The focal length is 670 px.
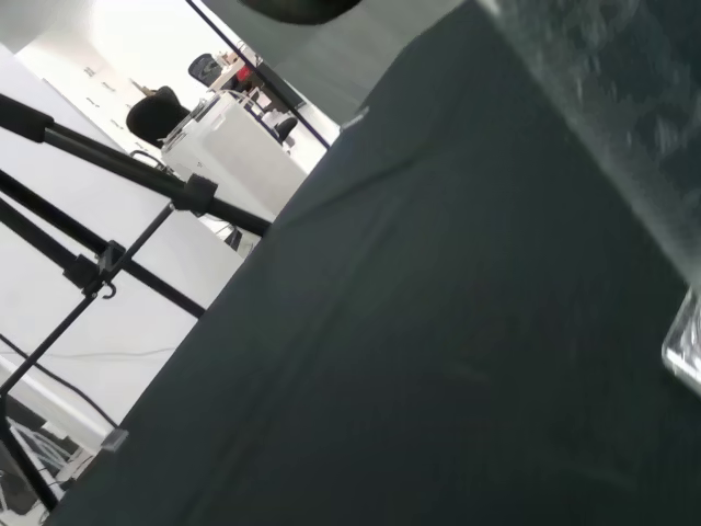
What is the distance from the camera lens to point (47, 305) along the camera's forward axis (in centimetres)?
220.2

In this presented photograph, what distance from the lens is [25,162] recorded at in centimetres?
230.0

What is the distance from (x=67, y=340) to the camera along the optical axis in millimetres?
2236

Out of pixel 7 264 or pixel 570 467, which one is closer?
pixel 570 467

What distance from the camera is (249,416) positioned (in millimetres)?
409

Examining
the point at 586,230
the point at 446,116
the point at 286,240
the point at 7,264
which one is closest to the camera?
the point at 586,230

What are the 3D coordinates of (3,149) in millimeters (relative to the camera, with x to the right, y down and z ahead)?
(-1178, -386, 2276)

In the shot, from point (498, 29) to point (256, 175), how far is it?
2.266 meters

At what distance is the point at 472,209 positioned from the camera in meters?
0.390

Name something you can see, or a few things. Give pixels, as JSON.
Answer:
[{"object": "cylinder", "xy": [612, 121]}]

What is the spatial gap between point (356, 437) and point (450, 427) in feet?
0.192

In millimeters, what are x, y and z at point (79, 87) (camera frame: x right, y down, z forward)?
(-3060, -1979, 7539)

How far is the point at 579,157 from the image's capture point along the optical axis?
1.129ft

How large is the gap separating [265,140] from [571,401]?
274.3cm

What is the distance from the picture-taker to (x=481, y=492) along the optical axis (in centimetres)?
23.0

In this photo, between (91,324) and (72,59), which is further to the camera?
(72,59)

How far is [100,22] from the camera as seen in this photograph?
7504 mm

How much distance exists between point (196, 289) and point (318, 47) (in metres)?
1.344
